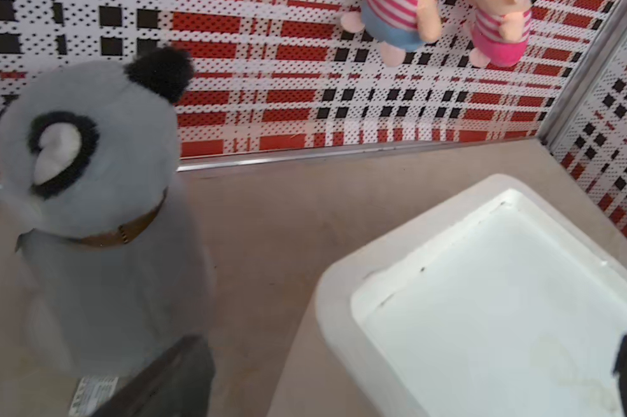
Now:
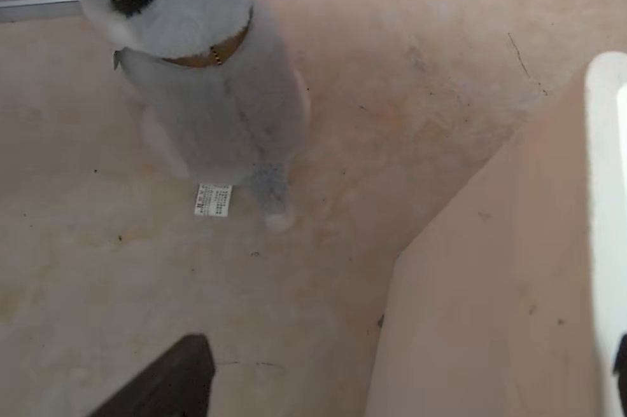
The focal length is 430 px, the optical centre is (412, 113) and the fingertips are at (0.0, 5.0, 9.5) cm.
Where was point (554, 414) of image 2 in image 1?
out of view
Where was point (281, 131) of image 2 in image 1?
[180, 311]
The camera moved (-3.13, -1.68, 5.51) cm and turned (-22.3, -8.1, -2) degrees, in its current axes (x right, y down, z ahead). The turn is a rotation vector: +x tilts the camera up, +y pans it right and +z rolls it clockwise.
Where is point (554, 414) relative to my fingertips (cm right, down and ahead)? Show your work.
Same point in image 1: out of view, so can't triangulate
Depth: about 10.9 cm
Right of the camera: about 3.6 cm
Down from the camera: about 7.2 cm
From the fingertips = (right, down, depth) - fingertips = (3.6, 7.2, 10.9) - (0.0, 5.0, 9.5) = (3.6, 2.2, 1.4) cm
Would the fingertips close on that exact spot? no
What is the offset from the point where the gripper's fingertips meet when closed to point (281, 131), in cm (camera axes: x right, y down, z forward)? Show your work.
Same point in image 1: (180, 311)
Lens distortion: small, but non-square pixels can throw off triangulation
Depth: about 34.1 cm
Right of the camera: about -10.5 cm
Down from the camera: about 1.3 cm
From the fingertips = (right, down, depth) - fingertips = (-10.5, 1.3, 34.1) - (0.0, 5.0, 9.5) = (-10.5, -3.7, 24.6) cm
Would the fingertips close on that exact spot? no
